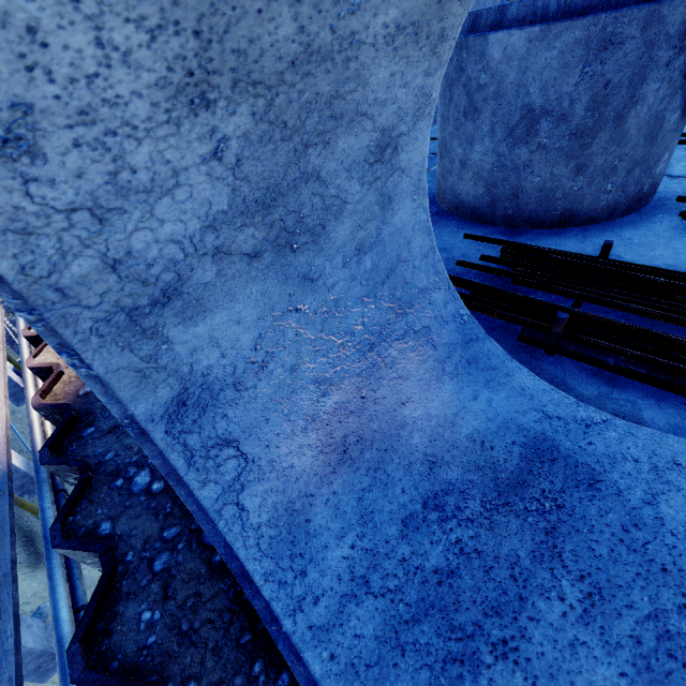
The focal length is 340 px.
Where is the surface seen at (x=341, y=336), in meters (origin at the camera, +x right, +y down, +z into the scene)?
(-0.01, -0.02, 1.21)

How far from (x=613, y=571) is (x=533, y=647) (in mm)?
282

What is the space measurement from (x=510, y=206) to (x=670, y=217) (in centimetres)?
105

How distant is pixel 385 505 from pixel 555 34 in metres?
2.54

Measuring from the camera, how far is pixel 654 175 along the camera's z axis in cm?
236

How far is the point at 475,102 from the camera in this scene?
2.31m

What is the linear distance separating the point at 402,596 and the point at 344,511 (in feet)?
0.87

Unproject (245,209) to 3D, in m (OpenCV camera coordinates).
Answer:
(-0.25, -0.34, 0.88)

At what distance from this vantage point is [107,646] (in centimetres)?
111

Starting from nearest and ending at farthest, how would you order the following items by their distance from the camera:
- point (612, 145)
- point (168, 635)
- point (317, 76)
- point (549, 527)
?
point (317, 76)
point (549, 527)
point (168, 635)
point (612, 145)

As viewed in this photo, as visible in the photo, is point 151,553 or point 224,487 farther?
point 151,553

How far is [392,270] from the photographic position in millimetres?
1312

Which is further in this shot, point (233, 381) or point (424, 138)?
point (424, 138)

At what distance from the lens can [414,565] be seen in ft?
3.24

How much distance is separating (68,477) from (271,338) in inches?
58.5

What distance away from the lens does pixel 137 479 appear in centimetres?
153

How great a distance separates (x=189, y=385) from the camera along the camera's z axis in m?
0.96

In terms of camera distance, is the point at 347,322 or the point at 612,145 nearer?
the point at 347,322

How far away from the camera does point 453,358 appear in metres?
1.39

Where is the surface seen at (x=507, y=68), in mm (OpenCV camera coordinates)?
(991, -1656, 2066)

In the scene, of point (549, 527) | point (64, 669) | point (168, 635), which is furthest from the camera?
point (64, 669)

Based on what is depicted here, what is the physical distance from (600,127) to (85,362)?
2841mm

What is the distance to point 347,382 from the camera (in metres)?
1.21
